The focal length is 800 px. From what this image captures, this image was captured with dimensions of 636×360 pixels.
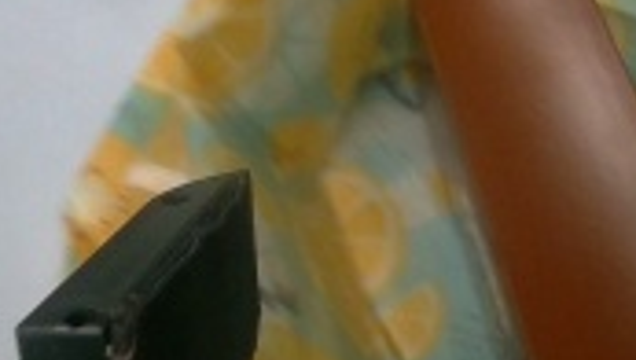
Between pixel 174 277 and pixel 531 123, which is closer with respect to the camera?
pixel 174 277

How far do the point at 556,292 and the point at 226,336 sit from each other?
0.10 m

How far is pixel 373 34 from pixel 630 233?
0.09 metres

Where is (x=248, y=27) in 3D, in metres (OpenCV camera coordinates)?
(-0.015, -0.036, 0.195)

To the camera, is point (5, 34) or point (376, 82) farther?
point (5, 34)

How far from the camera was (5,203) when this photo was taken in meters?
0.26

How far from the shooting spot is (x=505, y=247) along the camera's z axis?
0.593 ft

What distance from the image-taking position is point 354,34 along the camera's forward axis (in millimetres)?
221

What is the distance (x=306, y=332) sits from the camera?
17.6 cm

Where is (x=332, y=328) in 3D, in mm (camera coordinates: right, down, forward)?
(4, 35, 189)

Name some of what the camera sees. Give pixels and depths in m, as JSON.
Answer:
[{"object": "cloth bag", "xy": [376, 299], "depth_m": 0.231}, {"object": "long brown box", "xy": [615, 314], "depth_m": 0.170}]

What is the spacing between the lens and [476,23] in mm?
209

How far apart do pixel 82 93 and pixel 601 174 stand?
17.0 cm

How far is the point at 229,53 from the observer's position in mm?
195

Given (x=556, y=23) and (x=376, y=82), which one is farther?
(x=376, y=82)

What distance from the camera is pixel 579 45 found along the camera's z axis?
0.664ft

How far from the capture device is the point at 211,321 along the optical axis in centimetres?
8.8

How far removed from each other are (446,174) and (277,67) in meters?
0.07
